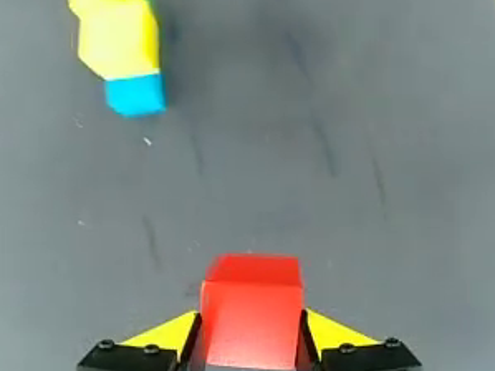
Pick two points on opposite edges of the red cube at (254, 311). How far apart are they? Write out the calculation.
True size ≈ 2.9 cm
Edges: (200, 307), (299, 315)
Size in pixels = √((299 - 200)² + (315 - 307)²) = 99 px
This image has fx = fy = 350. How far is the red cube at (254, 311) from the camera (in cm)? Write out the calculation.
Depth = focal length × true size / size in pixels = 350 × 2.9 / 99 = 10.3 cm
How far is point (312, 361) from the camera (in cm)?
7.8
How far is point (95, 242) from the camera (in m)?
0.227
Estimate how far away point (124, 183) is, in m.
0.229
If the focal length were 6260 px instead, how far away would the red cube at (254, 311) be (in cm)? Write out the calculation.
Depth = focal length × true size / size in pixels = 6260 × 2.9 / 99 = 183.4 cm
